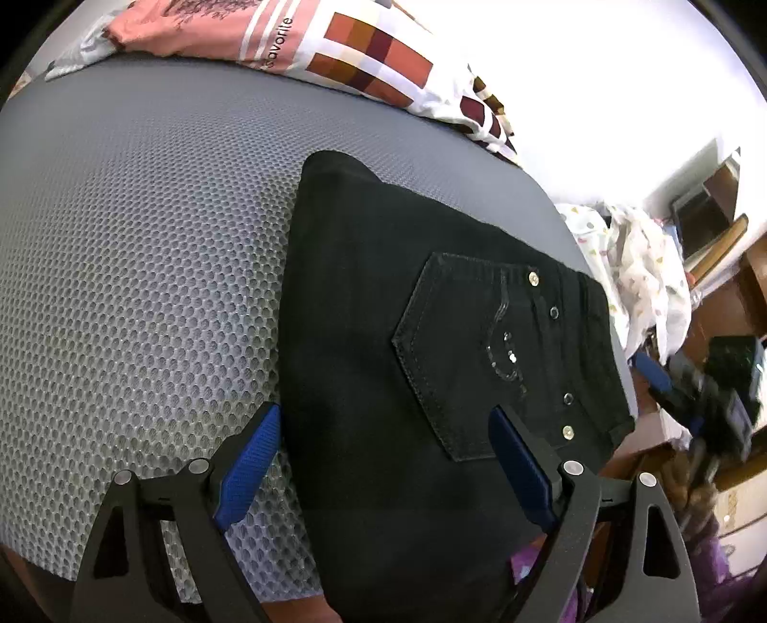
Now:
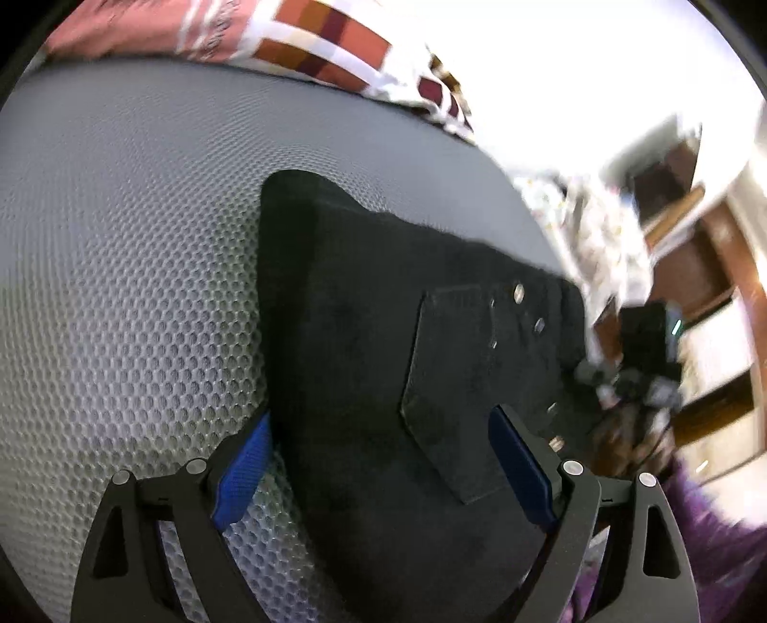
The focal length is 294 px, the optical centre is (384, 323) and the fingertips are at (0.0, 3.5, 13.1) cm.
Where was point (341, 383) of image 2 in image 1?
[338, 323]
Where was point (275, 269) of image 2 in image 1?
[301, 228]
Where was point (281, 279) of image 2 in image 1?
[305, 235]
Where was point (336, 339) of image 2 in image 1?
[341, 286]
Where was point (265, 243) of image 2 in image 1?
[296, 213]
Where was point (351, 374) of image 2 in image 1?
[349, 316]
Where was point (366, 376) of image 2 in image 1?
[362, 316]
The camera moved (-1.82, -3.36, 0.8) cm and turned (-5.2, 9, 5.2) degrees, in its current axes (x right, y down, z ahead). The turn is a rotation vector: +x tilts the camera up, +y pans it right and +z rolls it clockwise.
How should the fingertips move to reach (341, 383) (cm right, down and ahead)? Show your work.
In image 1: (338, 323)
Lens distortion: small
Without the rotation = (338, 323) rotated by (5.2, -9, -5.2) degrees = (288, 302)
Parallax in y = 302 - 383 = -81 px
Pixels from centre = 302 - 323 = -21 px
Depth = (focal length · move down - pixels from centre · move ahead) / parallax = (294 · (-3.36) - (-21) · 0.8) / (-81) = (-987.84 - (-16.8)) / (-81) = -971.04 / (-81) = 12.0 cm
Right of the camera = (x - centre x) · depth / focal length = (341 - 384) · 12.0 / 294 = -1.8 cm
Down from the camera = (y - centre y) · depth / focal length = (383 - 323) · 12.0 / 294 = 2.4 cm
From the fingertips = (right, down, depth) - fingertips = (-1.8, 2.4, 12.0) - (0.0, 3.5, 13.1) = (-1.8, -1.1, -1.1) cm
Would the fingertips close on that exact spot? maybe
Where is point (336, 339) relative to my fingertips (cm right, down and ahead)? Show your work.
In image 1: (341, 286)
Lens distortion: small
Without the rotation = (341, 286) rotated by (5.2, -9, -5.2) degrees = (287, 263)
Parallax in y = 263 - 339 = -76 px
Pixels from centre = 263 - 323 = -60 px
Depth = (focal length · move down - pixels from centre · move ahead) / parallax = (294 · (-3.36) - (-60) · 0.8) / (-76) = (-987.84 - (-48)) / (-76) = -939.84 / (-76) = 12.4 cm
Right of the camera = (x - centre x) · depth / focal length = (336 - 384) · 12.4 / 294 = -2.0 cm
Down from the camera = (y - centre y) · depth / focal length = (339 - 323) · 12.4 / 294 = 0.7 cm
From the fingertips = (right, down, depth) - fingertips = (-2.0, 0.7, 12.4) - (0.0, 3.5, 13.1) = (-2.0, -2.8, -0.7) cm
Would the fingertips close on that exact spot? no
